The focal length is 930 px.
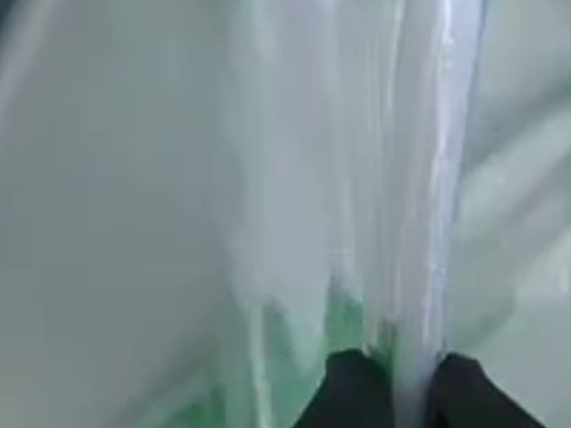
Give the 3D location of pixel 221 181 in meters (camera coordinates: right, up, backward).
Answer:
(-0.012, 0.006, -0.171)

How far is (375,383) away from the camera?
96 millimetres

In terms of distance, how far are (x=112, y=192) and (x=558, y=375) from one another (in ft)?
0.295

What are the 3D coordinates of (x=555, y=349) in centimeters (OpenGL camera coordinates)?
(5.1, -2.6, -17.4)

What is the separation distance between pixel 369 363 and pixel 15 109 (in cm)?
8.9

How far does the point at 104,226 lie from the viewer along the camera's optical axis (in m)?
0.168

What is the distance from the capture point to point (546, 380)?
17.5cm

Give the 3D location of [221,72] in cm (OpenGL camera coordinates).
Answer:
(-1.1, 2.5, -16.8)

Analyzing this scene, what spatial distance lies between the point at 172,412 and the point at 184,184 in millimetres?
43

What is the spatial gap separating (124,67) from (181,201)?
0.026 metres

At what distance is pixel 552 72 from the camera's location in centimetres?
16.9

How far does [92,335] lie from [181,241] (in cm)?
2.4

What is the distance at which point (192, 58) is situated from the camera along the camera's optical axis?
6.58 inches

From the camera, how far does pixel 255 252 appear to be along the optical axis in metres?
0.168

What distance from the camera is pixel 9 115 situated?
6.40 inches

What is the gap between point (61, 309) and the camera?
6.64 inches

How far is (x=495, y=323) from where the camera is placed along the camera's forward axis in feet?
0.578

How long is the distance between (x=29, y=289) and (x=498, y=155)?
8.9 centimetres
